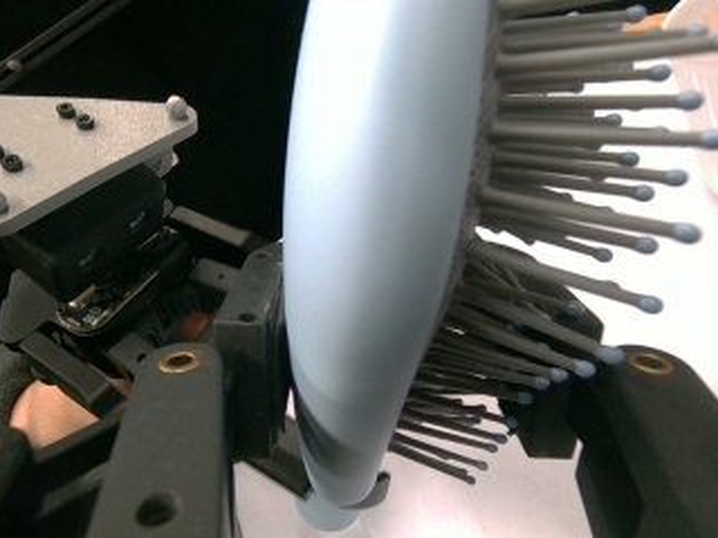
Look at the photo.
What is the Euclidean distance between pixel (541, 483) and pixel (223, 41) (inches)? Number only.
43.1
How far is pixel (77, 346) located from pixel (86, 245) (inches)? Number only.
1.6
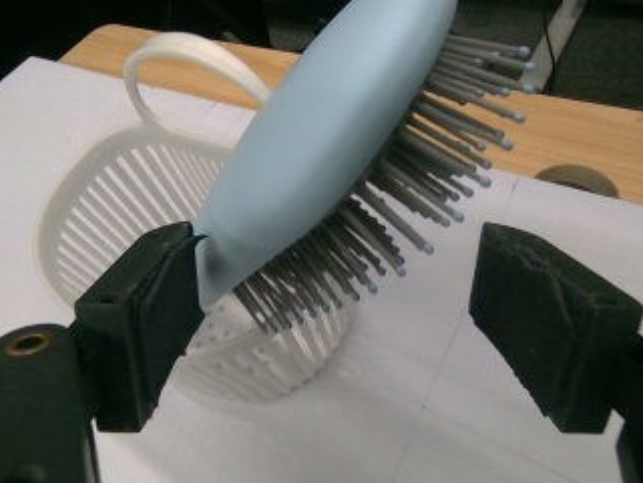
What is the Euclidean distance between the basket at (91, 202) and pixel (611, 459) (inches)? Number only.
10.3
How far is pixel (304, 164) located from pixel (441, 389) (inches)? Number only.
6.3
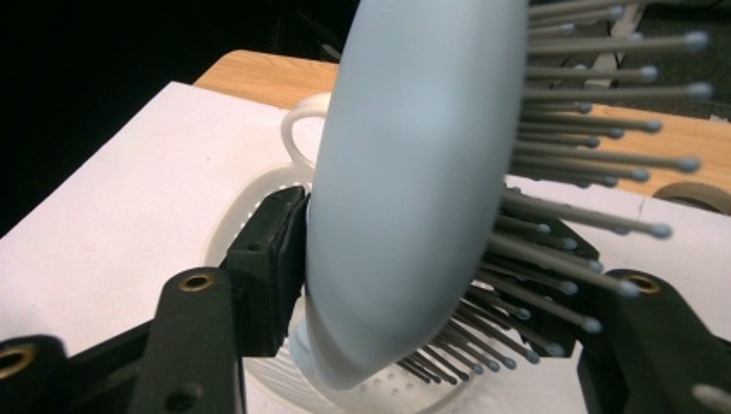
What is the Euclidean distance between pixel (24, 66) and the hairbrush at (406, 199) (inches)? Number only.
45.8
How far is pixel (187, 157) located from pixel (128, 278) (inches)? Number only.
5.2
